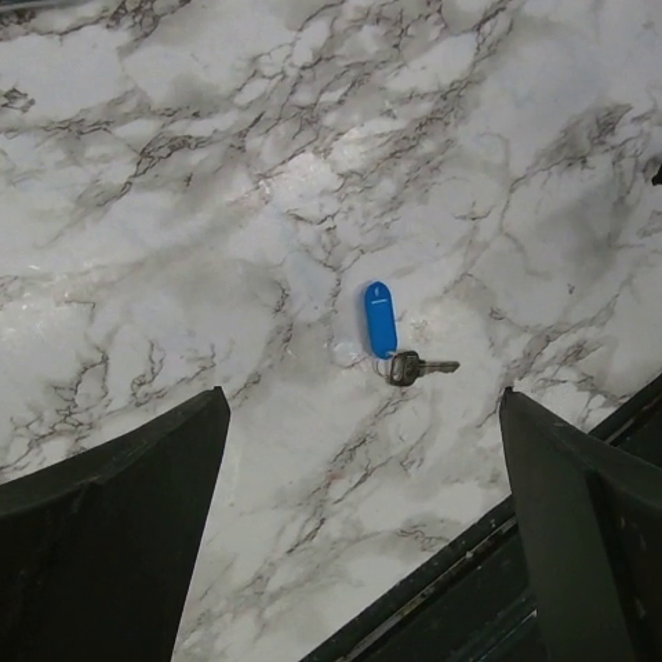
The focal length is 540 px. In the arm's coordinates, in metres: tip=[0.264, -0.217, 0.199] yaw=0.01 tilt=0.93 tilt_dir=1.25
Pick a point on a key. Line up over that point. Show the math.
Key: pixel (407, 366)
Where the gripper would land: (251, 367)
Gap right in the image ≈ 0.100 m
Gap up in the image ≈ -0.003 m
Image right, in the arm's axes = (cos(yaw), sin(yaw)) = (cos(0.01), sin(0.01)) = (1.000, 0.010)
Image up, in the arm's axes = (-sin(yaw), cos(yaw)) = (-0.010, 1.000)
Move = gap right × image right + gap up × image up = 0.100 × (1.000, 0.010) + (-0.003) × (-0.010, 1.000) = (0.100, -0.002) m
New position = tip + move = (0.264, -0.217) + (0.100, -0.002) = (0.364, -0.219) m
Length of the move = √(0.100² + (-0.002)²) = 0.100 m
Lined up already (within 0.02 m)? 0.100 ≥ 0.02, so no
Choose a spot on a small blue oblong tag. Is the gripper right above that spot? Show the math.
Small blue oblong tag: pixel (377, 297)
Where the gripper would land: (251, 367)
Gap right in the image ≈ 0.075 m
Gap up in the image ≈ 0.041 m
Image right, in the arm's axes = (cos(yaw), sin(yaw)) = (cos(0.01), sin(0.01)) = (1.000, 0.010)
Image up, in the arm's axes = (-sin(yaw), cos(yaw)) = (-0.010, 1.000)
Move = gap right × image right + gap up × image up = 0.075 × (1.000, 0.010) + 0.041 × (-0.010, 1.000) = (0.075, 0.042) m
New position = tip + move = (0.264, -0.217) + (0.075, 0.042) = (0.339, -0.175) m
Length of the move = √(0.075² + 0.042²) = 0.086 m
Lined up (within 0.02 m)? 0.086 ≥ 0.02, so no
